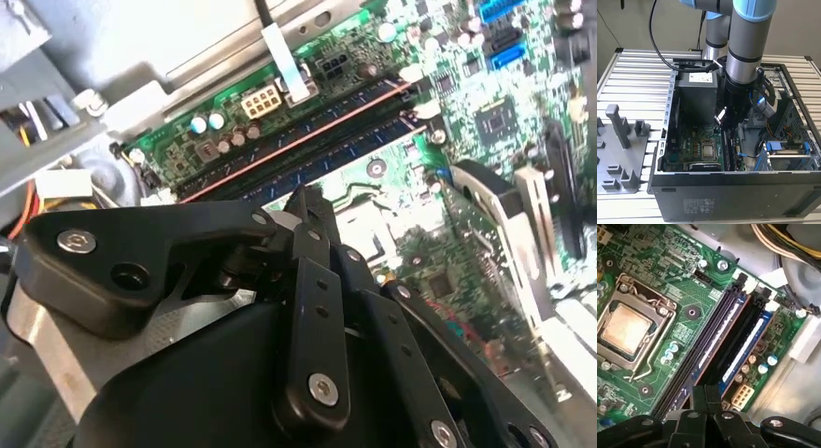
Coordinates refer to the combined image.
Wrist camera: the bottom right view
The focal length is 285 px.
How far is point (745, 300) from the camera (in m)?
0.204
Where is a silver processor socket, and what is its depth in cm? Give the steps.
Pixel: (626, 329)
Endpoints: (609, 361), (651, 289)
Size in the image = sqrt((651 - 609)**2 + (361 - 289)**2) = 83 px
Actual size ~ 6.7 cm
Depth = focal length * actual size / size in the image = 285 * 6.7 / 83 = 23.0 cm
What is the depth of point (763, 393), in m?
0.243
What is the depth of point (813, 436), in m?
0.100
